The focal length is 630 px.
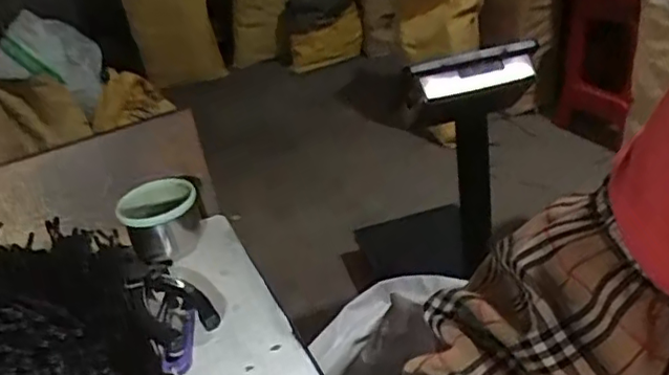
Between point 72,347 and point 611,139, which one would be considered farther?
point 611,139

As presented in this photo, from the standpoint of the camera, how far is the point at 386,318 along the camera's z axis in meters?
0.905

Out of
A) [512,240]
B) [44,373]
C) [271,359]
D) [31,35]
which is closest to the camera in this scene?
[512,240]

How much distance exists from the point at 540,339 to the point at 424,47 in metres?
2.593

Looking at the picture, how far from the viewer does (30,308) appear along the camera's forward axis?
15.91 inches

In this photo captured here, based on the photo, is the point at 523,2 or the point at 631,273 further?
the point at 523,2

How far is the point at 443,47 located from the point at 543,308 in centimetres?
270.5

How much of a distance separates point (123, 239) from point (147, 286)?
100mm

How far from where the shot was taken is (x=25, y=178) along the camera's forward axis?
0.542 meters

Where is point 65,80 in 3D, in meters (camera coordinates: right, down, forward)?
(-1.091, -0.436, 2.557)

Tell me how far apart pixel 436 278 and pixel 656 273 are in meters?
0.606

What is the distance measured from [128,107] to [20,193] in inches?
82.75

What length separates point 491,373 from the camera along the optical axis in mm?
291

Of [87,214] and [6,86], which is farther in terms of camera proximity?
[6,86]

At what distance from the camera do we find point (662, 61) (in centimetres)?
132.1

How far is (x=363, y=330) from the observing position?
861 millimetres

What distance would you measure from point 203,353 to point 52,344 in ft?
0.349

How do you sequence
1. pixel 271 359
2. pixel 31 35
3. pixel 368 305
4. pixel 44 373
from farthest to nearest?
1. pixel 31 35
2. pixel 368 305
3. pixel 271 359
4. pixel 44 373

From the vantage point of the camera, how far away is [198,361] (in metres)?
0.450

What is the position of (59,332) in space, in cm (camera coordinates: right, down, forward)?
(-17.5, 9.2, 40.0)

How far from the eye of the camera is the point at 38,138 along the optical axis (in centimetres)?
202.6

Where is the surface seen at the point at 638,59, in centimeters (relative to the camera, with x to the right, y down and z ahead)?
(64.6, -27.3, 134.0)

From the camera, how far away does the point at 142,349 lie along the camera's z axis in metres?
0.445
